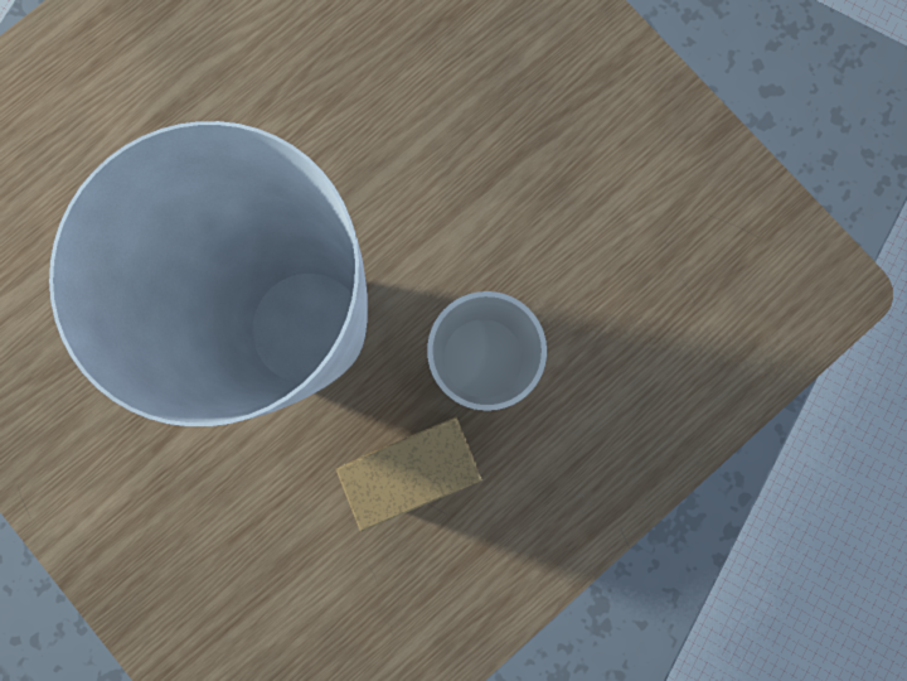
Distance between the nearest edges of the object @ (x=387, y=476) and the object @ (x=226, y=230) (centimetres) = 3.2
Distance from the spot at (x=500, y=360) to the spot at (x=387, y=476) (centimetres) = 11.0
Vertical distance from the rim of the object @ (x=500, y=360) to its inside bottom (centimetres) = 4.9
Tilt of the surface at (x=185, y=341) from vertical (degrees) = 7
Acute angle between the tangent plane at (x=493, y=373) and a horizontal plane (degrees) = 0
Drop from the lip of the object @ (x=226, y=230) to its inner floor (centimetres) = 15.5
